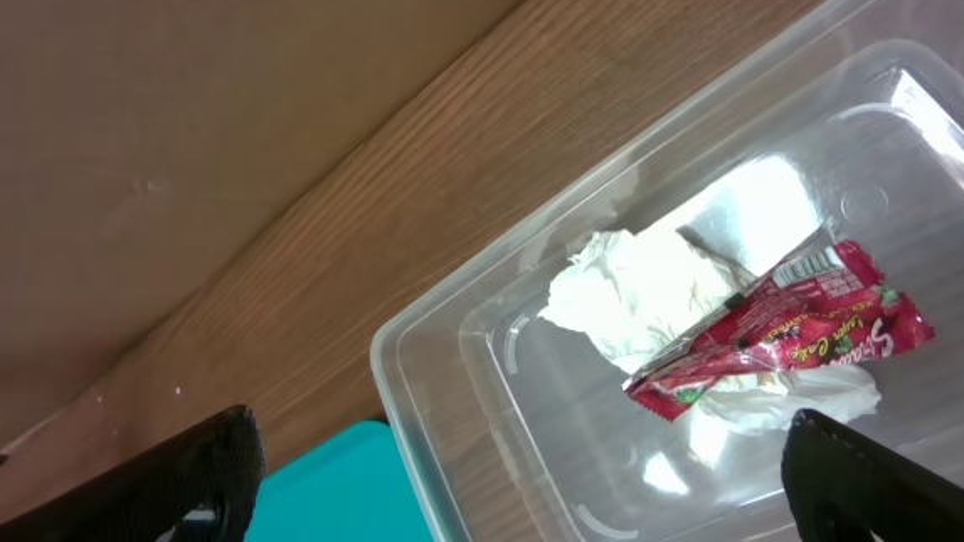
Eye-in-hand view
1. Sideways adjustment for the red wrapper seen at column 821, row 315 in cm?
It comes to 13.7 centimeters to the right.
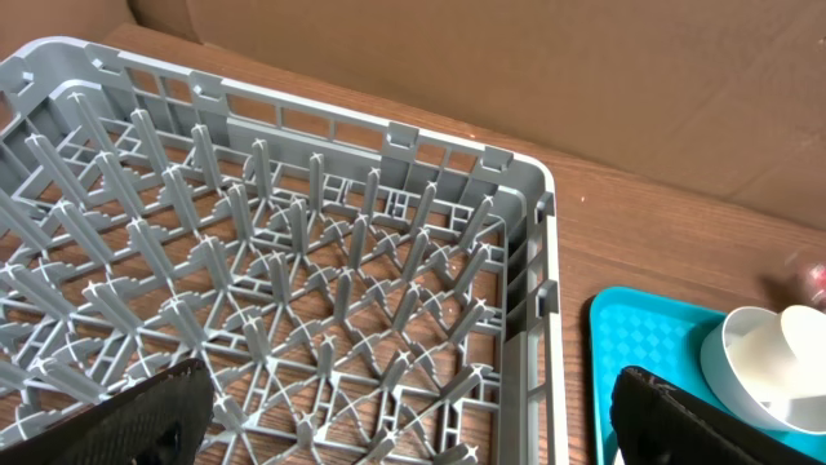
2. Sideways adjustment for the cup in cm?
It comes to 32.3 centimeters to the right.
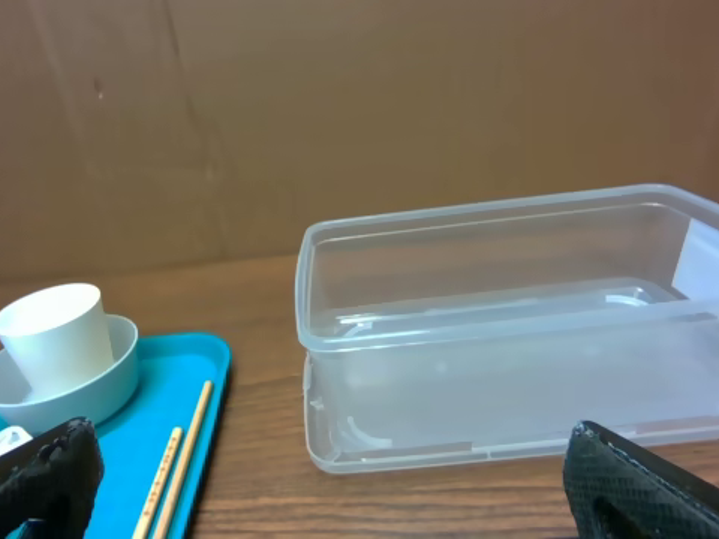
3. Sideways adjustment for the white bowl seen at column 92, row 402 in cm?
It comes to 17.6 centimeters to the left.
